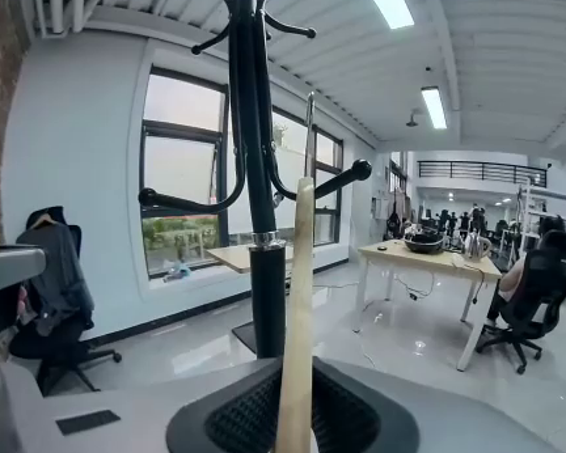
How much deeper does the spot at pixel [176, 352] sit in the image than the rack at [253, 181]? Measure in metres. Answer in JSON.
=> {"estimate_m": 1.00}
Quick sanity check: the spot at pixel [177, 231] more than 1.4m out from the camera? Answer in JSON.
=> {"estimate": true}
Which has the lower depth value, the spot at pixel [157, 296] or the spot at pixel [182, 159]? Answer in JSON.
=> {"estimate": "spot at pixel [157, 296]"}
Which is nearer in depth, the spot at pixel [321, 128] or the spot at pixel [201, 287]? Answer in JSON.
=> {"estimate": "spot at pixel [201, 287]"}
In this image, is the spot at pixel [135, 244] over 0.71m away from the camera? Answer in JSON.
=> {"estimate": true}
Tell me the distance between the rack at [253, 181] and the spot at pixel [135, 244]. Measure in metres. Answer in JSON.
=> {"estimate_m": 1.73}
